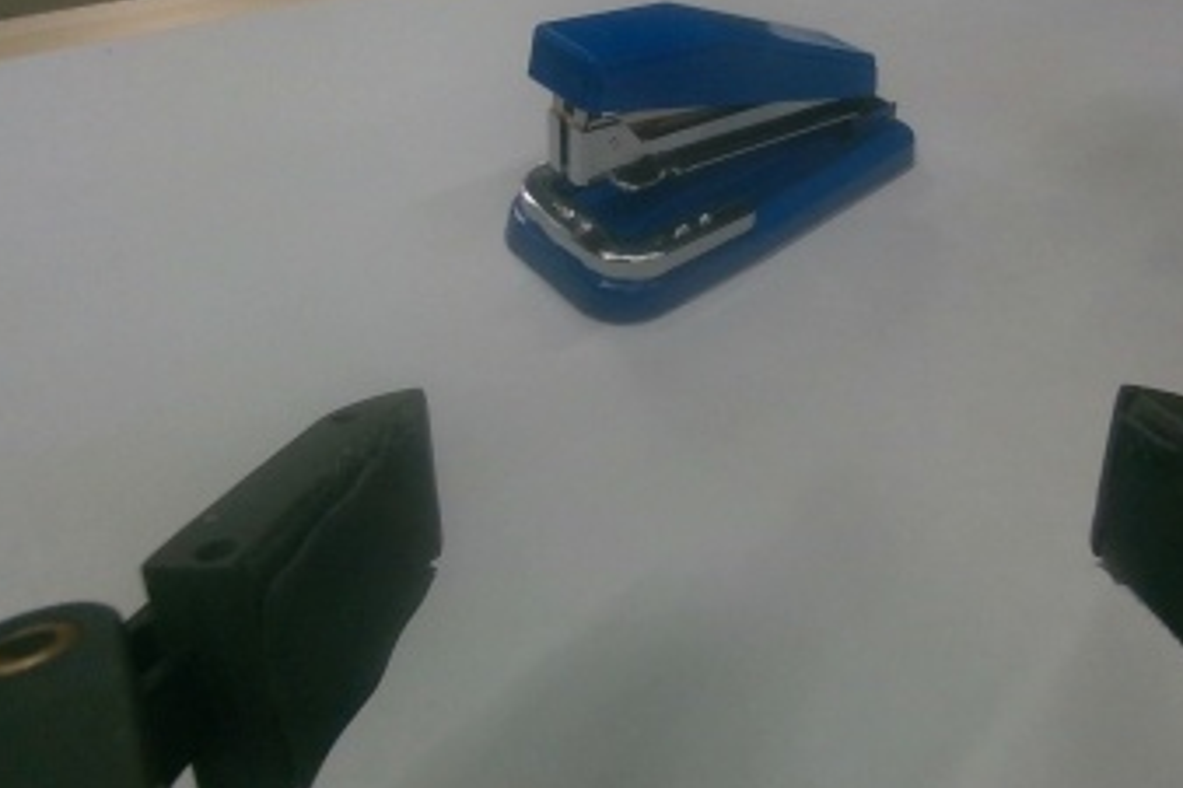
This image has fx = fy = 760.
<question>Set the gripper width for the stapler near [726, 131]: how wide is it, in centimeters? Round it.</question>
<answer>7</answer>
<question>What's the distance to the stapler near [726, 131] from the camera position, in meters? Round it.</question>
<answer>0.21</answer>
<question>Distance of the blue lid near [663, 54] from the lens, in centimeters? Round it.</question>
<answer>17</answer>
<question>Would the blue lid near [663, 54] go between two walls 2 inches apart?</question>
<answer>Yep</answer>
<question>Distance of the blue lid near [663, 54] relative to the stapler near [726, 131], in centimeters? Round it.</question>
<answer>4</answer>
